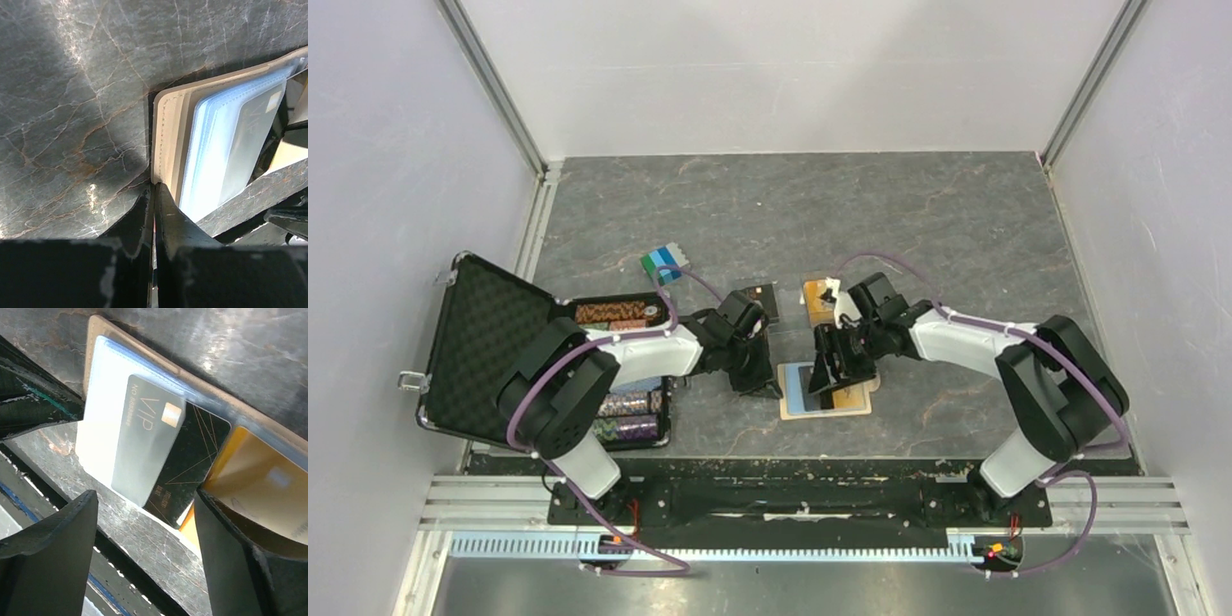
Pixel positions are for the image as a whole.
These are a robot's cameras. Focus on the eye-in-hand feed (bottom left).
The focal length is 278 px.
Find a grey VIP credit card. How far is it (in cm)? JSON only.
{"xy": [148, 439], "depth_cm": 15.2}
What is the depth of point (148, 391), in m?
0.138
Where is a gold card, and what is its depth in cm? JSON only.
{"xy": [278, 491], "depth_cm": 12.6}
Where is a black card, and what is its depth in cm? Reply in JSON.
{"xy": [192, 468], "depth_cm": 14.3}
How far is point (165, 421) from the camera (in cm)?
14.0
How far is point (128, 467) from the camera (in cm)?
17.4
